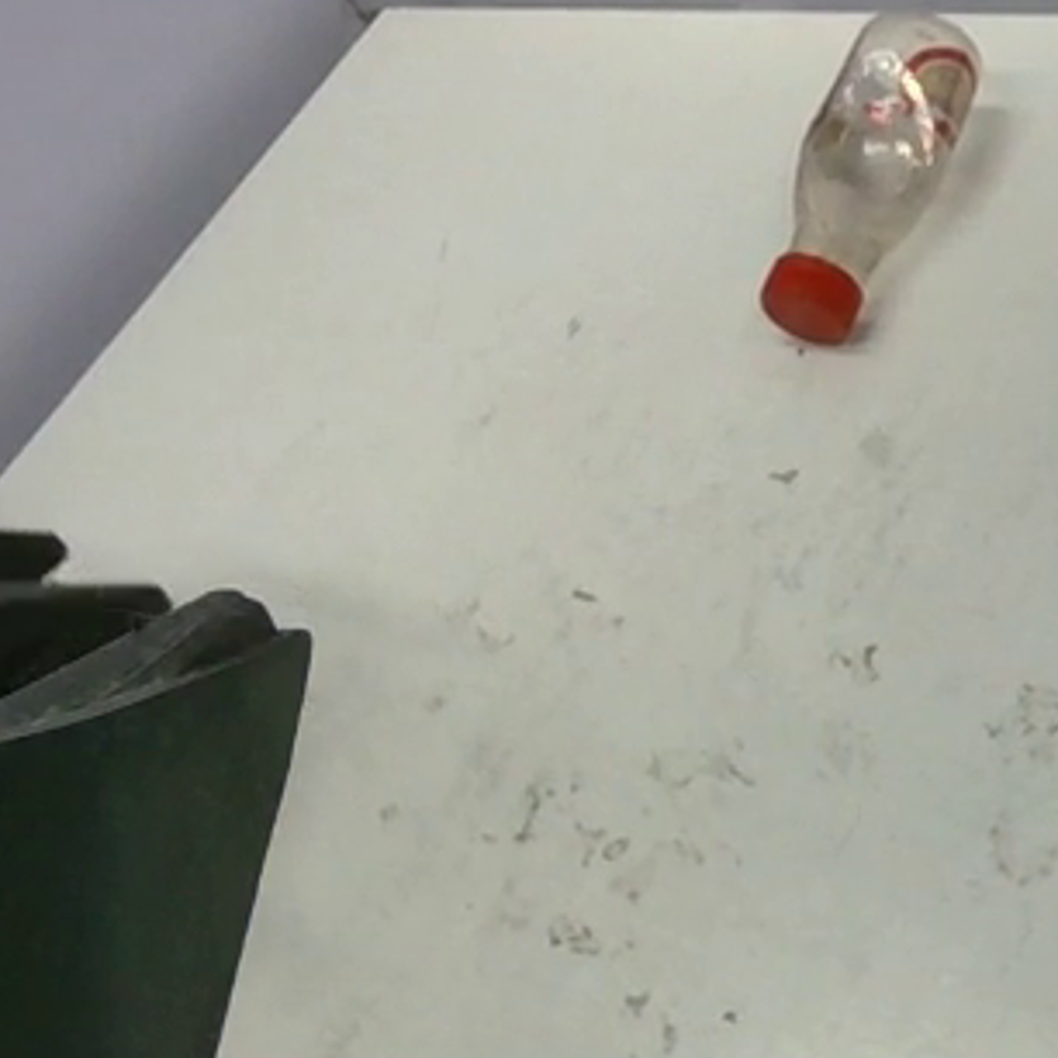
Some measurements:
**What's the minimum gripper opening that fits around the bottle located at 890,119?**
Looks like 5.7 centimeters.

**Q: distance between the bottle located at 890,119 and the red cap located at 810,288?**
It comes to 8.5 centimeters.

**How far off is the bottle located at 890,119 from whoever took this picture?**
The depth is 63.5 centimeters.

